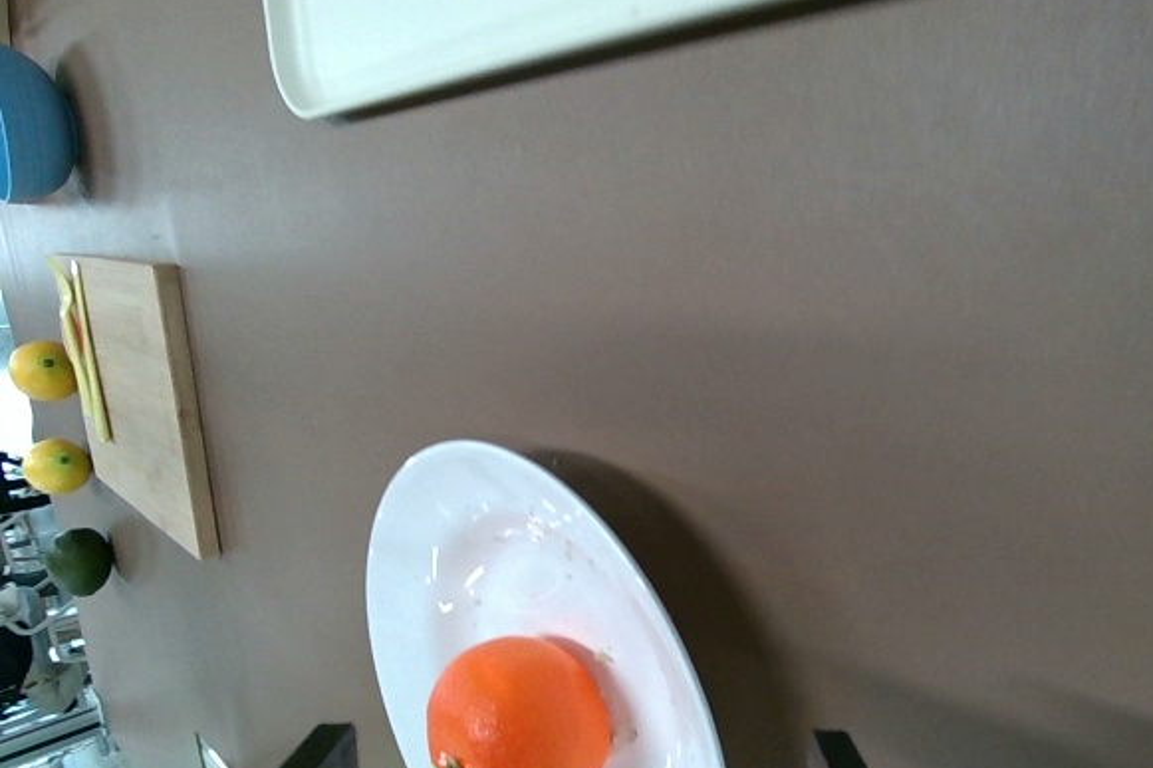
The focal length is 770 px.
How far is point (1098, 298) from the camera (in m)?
0.170
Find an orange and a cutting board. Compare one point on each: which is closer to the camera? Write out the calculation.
Orange: pixel (518, 717), depth ≈ 27.5 cm
Cutting board: pixel (151, 463), depth ≈ 68.3 cm
Compare the depths: 27.5 < 68.3
Closer to the camera: orange
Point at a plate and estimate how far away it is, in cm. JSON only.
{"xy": [487, 552], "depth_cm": 33.8}
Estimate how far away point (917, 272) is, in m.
0.197
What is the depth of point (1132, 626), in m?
0.178
